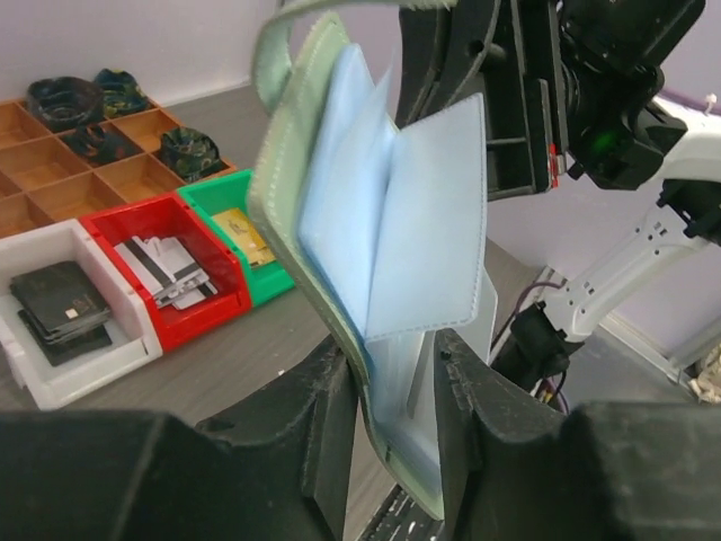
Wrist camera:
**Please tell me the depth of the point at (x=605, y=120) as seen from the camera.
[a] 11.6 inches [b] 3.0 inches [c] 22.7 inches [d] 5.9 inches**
a

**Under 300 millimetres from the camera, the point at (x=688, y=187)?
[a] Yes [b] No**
b

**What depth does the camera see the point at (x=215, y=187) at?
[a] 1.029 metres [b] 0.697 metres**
b

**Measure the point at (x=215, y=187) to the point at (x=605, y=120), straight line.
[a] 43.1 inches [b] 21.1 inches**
b

